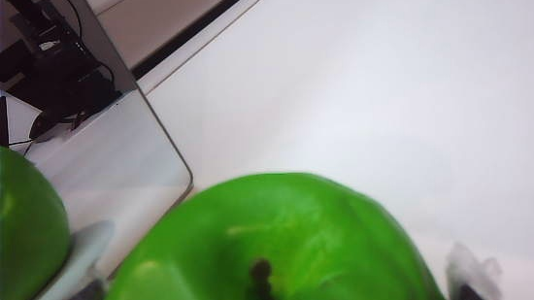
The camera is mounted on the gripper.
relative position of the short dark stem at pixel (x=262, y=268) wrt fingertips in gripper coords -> 0.3 cm to the left, then 0.7 cm up, then 0.2 cm forward.
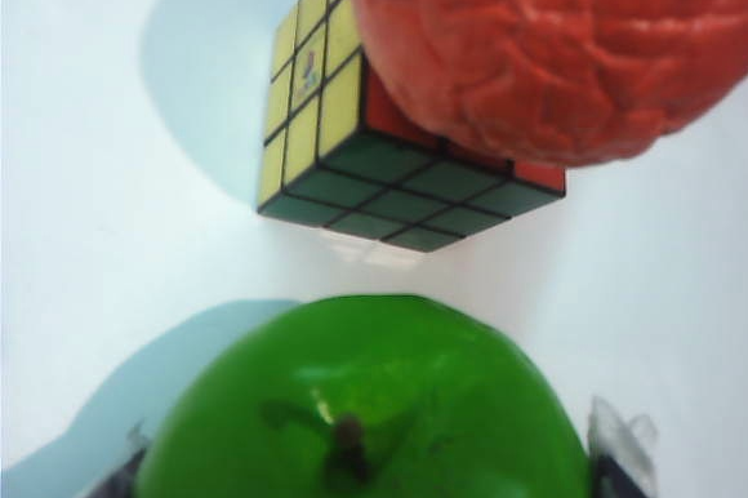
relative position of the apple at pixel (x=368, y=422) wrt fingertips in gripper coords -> 0.1 cm to the right, then 1.1 cm up, then 0.1 cm forward.
